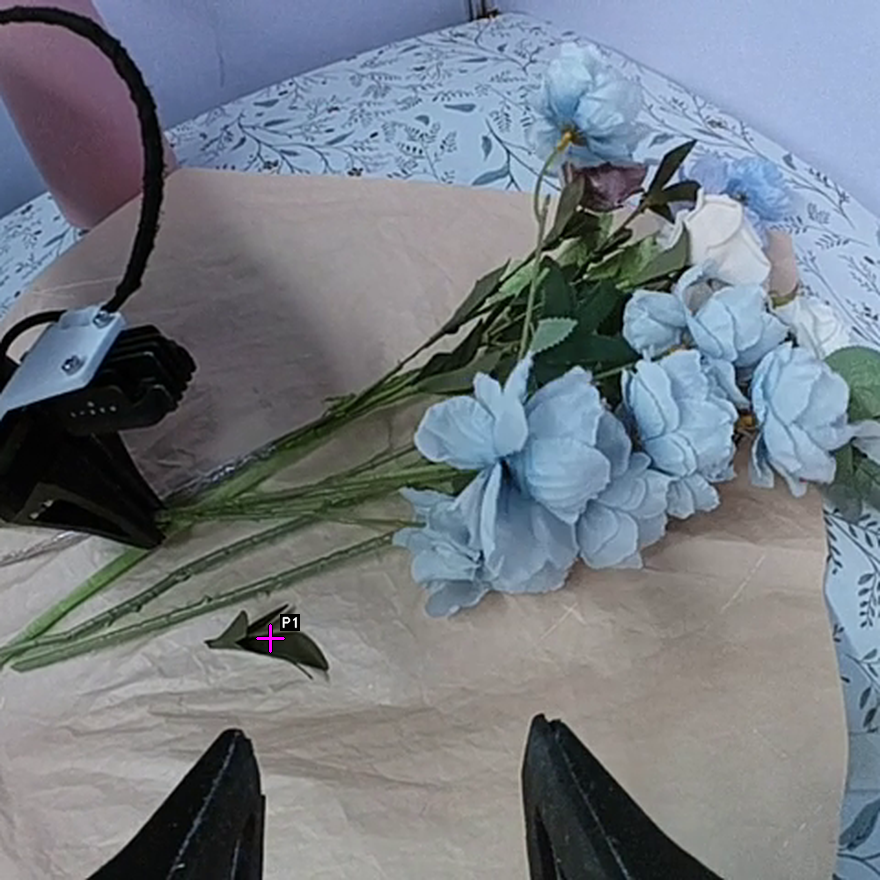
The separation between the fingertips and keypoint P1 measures 18 cm.
